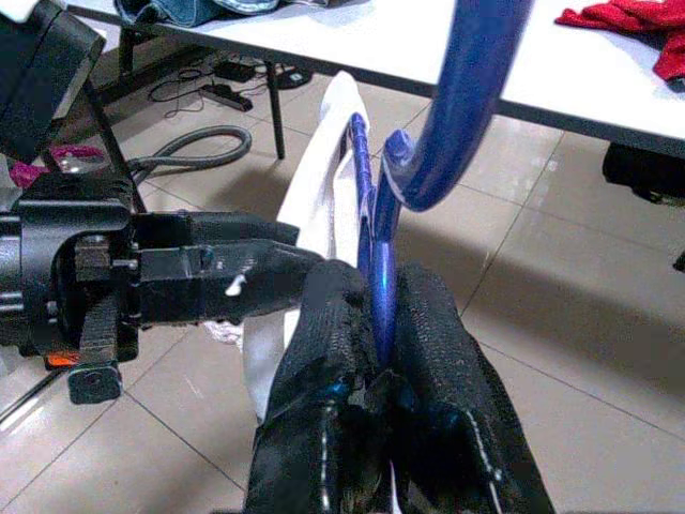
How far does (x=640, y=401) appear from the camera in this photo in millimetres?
938

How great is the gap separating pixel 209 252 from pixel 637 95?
0.436 meters

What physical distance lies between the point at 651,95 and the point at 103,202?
18.47 inches

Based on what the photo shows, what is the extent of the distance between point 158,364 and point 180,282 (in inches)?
41.31

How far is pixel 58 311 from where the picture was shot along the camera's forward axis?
0.381ft

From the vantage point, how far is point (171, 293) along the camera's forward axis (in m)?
0.134

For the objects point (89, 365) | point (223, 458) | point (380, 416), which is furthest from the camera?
point (223, 458)

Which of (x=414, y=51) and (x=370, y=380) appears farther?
(x=414, y=51)

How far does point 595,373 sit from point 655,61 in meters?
0.754

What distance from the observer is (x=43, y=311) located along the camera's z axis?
0.374ft

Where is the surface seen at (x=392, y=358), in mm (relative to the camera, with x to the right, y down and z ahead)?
(8, 17, 70)

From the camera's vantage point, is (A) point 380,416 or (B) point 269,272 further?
(B) point 269,272

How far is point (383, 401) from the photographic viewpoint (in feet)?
0.202

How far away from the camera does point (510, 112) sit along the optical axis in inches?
15.88

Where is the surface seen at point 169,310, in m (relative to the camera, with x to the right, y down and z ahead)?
(-0.056, 0.017, 0.137)

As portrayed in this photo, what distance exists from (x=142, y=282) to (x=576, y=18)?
603 millimetres

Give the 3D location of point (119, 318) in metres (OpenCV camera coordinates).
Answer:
(-0.068, 0.019, 0.129)

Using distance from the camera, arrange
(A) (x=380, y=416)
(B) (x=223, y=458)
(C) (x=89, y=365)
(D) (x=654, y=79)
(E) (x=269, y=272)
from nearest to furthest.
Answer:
(A) (x=380, y=416) → (C) (x=89, y=365) → (E) (x=269, y=272) → (D) (x=654, y=79) → (B) (x=223, y=458)

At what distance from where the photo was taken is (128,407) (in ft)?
3.270

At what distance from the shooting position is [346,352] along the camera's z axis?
0.063 metres

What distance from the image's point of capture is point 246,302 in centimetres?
14.5

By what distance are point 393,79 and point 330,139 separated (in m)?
0.330

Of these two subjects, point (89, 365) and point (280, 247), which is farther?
point (280, 247)
